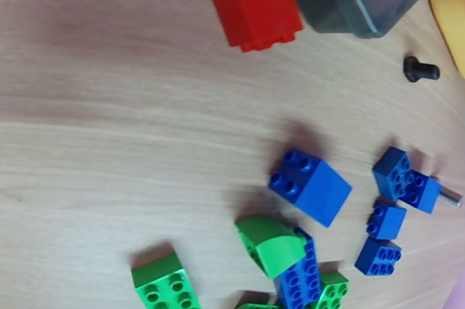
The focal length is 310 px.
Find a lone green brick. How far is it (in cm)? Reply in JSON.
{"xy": [168, 292], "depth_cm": 18.0}
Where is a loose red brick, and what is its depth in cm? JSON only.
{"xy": [257, 6], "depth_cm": 12.7}
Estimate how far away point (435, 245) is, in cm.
32.3
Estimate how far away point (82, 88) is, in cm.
14.7
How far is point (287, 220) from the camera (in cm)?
21.3
